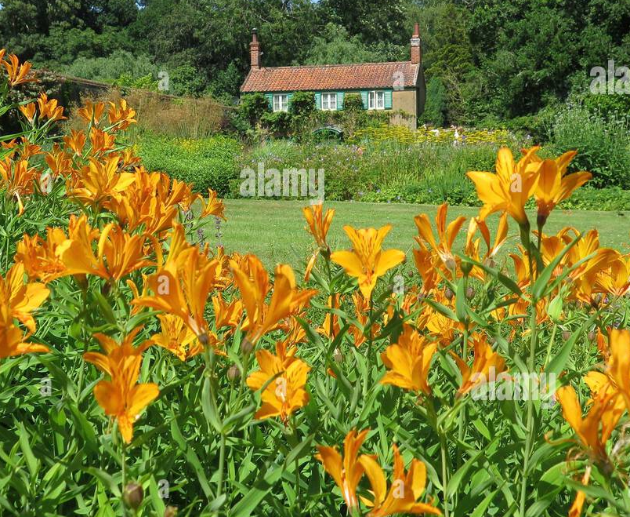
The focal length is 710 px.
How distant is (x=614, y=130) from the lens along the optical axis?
51.1ft

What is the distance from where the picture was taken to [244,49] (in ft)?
132

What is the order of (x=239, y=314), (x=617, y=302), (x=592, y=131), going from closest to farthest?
(x=239, y=314) → (x=617, y=302) → (x=592, y=131)

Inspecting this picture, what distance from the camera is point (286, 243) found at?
23.9 feet

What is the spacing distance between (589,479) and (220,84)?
40035 millimetres

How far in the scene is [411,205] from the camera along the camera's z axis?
12365mm

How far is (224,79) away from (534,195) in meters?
39.6

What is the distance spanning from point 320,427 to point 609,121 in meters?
17.5

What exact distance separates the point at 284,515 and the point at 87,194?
76 cm

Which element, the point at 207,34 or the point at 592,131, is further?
the point at 207,34

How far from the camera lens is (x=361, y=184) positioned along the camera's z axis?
13.7 metres

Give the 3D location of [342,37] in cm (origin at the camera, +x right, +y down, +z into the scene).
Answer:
(158, -1295, 4086)

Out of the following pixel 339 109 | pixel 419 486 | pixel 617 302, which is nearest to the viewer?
pixel 419 486

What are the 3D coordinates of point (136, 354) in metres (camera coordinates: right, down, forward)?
(-0.20, 0.11, 0.79)

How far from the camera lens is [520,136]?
74.4ft

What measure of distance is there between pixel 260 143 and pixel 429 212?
9609mm

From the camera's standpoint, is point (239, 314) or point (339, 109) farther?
point (339, 109)

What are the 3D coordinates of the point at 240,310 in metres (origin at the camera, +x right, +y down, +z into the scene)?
(-0.12, 0.08, 1.13)

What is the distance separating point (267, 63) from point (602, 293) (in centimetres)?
4110

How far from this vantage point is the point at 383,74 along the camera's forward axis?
36184 millimetres

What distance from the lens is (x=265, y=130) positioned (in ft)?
81.5

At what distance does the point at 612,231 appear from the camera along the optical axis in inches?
361

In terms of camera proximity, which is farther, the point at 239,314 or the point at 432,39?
the point at 432,39
